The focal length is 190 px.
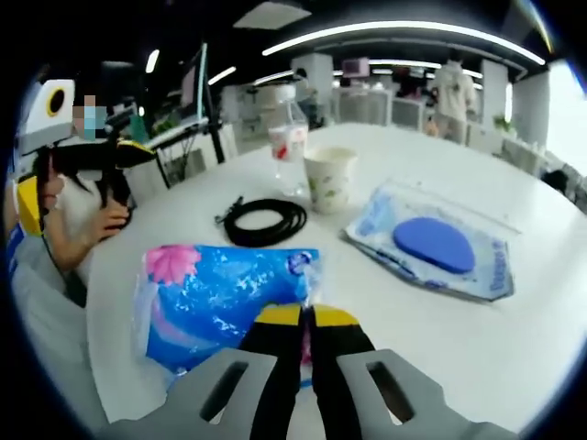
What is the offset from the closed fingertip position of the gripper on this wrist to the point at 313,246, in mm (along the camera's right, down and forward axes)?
(1, -24, 93)

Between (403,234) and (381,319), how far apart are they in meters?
0.105

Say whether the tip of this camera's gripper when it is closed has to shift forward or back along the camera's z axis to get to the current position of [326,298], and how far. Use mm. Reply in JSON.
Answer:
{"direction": "forward", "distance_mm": 36}

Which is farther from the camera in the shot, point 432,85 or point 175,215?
point 432,85

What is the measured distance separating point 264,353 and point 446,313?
16.3 centimetres

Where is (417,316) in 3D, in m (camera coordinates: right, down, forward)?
(0.100, 0.085, 0.132)

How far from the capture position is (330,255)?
0.679ft

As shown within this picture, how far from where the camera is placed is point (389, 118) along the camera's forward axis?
1215 millimetres

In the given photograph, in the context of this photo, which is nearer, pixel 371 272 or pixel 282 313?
pixel 282 313

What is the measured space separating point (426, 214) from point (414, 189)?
3.78 inches

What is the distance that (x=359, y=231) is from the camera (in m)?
0.219

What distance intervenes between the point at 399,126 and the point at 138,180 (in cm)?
245.8

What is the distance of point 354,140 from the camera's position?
593mm

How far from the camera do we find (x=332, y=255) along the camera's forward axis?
0.207 metres

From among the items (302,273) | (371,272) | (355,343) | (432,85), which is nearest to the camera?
(355,343)

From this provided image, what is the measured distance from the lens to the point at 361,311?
0.148 metres

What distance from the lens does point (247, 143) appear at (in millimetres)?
4225

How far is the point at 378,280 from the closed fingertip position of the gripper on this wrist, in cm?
7.6

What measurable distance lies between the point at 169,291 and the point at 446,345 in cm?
20.3

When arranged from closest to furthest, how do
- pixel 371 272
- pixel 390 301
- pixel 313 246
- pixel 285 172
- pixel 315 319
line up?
pixel 315 319 < pixel 390 301 < pixel 371 272 < pixel 313 246 < pixel 285 172

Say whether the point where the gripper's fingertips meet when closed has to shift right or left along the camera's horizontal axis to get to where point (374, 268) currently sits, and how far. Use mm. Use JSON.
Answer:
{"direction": "right", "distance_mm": 62}

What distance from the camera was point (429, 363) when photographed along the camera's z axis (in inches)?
3.72

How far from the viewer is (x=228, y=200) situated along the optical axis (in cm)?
33.5

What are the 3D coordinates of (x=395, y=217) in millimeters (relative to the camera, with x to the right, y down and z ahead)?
(119, -2, 230)

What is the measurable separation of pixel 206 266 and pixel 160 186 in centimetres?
167.4

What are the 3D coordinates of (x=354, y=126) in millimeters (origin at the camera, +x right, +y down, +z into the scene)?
(242, -429, 813)

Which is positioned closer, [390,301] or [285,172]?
[390,301]
